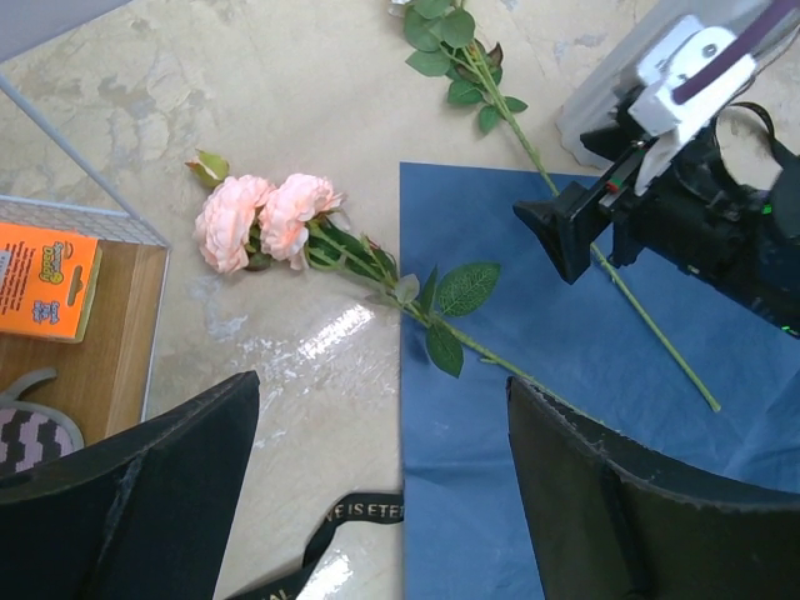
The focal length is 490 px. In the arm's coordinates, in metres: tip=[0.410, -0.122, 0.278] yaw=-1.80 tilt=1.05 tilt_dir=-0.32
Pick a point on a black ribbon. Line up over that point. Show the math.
Black ribbon: at (381, 509)
Going straight down, the gripper lands at: (343, 397)
Gap right in the image ≈ 0.032 m
Gap up in the image ≈ -0.088 m
Image right, in the arm's axes = (cos(yaw), sin(yaw)) = (cos(-1.80), sin(-1.80)) = (-0.227, -0.974)
Image up, in the arm's axes = (-sin(yaw), cos(yaw)) = (0.974, -0.227)
Move = gap right × image right + gap up × image up = 0.032 × (-0.227, -0.974) + (-0.088) × (0.974, -0.227) = (-0.093, -0.011) m
New position = tip + move = (0.410, -0.122) + (-0.093, -0.011) = (0.317, -0.133) m
Distance to move = √((-0.093)² + (-0.011)²) = 0.094 m
Already lined up (within 0.02 m)? 0.094 ≥ 0.02, so no
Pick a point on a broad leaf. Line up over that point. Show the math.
Broad leaf: at (468, 286)
Going straight down, the gripper lands at: (343, 397)
Gap right in the image ≈ 0.083 m
Gap up in the image ≈ 0.077 m
Image right, in the arm's axes = (cos(yaw), sin(yaw)) = (cos(-1.80), sin(-1.80)) = (-0.227, -0.974)
Image up, in the arm's axes = (-sin(yaw), cos(yaw)) = (0.974, -0.227)
Move = gap right × image right + gap up × image up = 0.083 × (-0.227, -0.974) + 0.077 × (0.974, -0.227) = (0.056, -0.098) m
New position = tip + move = (0.410, -0.122) + (0.056, -0.098) = (0.466, -0.220) m
Distance to move = √(0.056² + (-0.098)²) = 0.113 m
Already lined up (within 0.02 m)? 0.113 ≥ 0.02, so no
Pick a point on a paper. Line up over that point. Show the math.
Paper: at (576, 336)
Going straight down, the gripper lands at: (343, 397)
Gap right in the image ≈ 0.214 m
Gap up in the image ≈ 0.056 m
Image right, in the arm's axes = (cos(yaw), sin(yaw)) = (cos(-1.80), sin(-1.80)) = (-0.227, -0.974)
Image up, in the arm's axes = (-sin(yaw), cos(yaw)) = (0.974, -0.227)
Move = gap right × image right + gap up × image up = 0.214 × (-0.227, -0.974) + 0.056 × (0.974, -0.227) = (0.006, -0.221) m
New position = tip + move = (0.410, -0.122) + (0.006, -0.221) = (0.416, -0.343) m
Distance to move = √(0.006² + (-0.221)²) = 0.221 m
Already lined up (within 0.02 m)? 0.221 ≥ 0.02, so no
